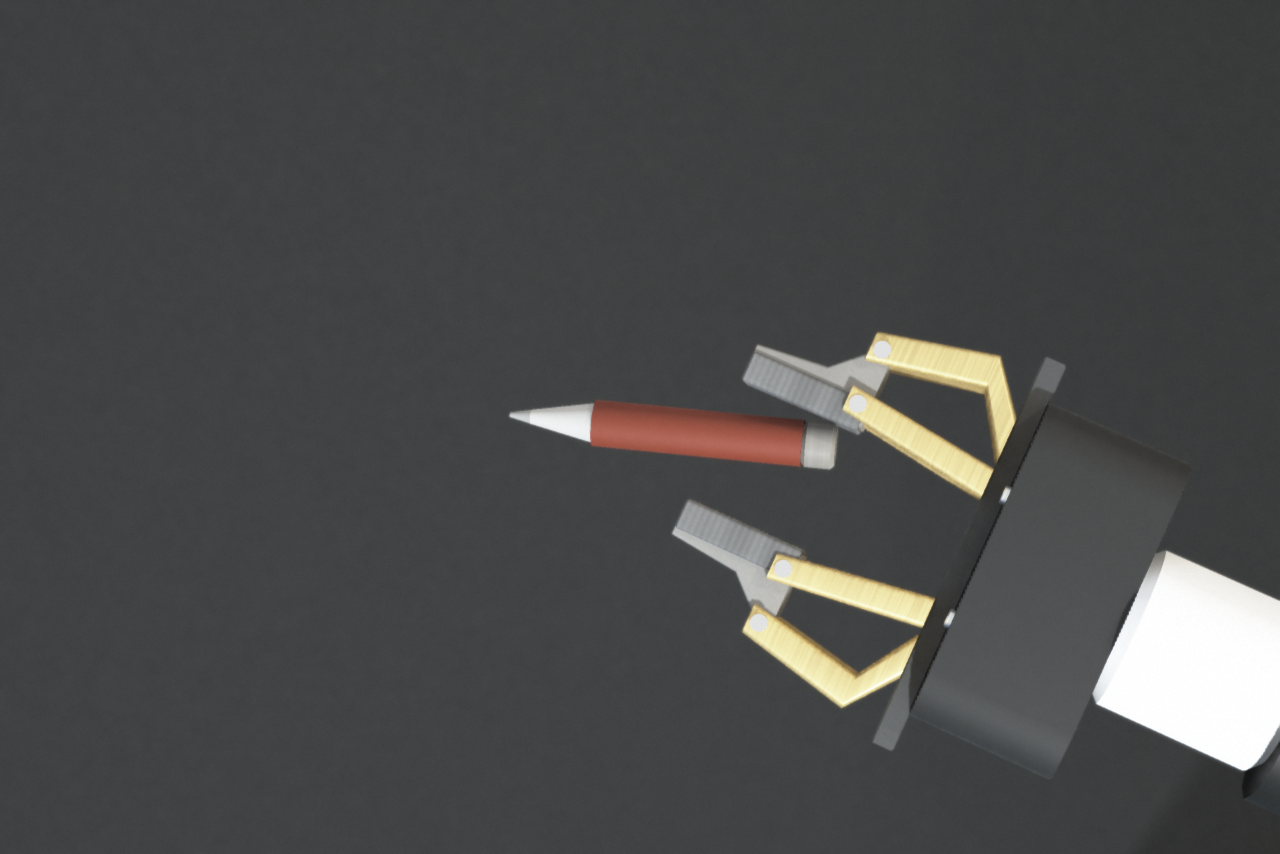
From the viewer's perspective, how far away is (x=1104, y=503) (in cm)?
59.1

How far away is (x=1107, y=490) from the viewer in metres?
0.591

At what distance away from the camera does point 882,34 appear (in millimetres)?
1740

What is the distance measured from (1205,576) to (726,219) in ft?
3.811

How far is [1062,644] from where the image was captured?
1.935 ft

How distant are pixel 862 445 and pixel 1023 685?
1145 millimetres

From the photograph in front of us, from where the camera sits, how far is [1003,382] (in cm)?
60.0

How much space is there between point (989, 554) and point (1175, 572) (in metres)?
0.046

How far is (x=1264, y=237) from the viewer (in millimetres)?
1738

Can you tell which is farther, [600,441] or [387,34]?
[387,34]

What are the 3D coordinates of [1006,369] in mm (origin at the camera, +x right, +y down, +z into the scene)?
(267, -42, 1734)

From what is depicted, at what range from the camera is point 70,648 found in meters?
1.726

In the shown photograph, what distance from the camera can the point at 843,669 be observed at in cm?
60.1

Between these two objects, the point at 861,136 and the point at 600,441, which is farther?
the point at 861,136

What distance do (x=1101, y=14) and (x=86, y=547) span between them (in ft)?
2.739

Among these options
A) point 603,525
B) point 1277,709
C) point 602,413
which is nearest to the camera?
point 1277,709

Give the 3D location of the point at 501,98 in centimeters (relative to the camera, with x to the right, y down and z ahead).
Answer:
(-10.1, -24.0, 173.7)
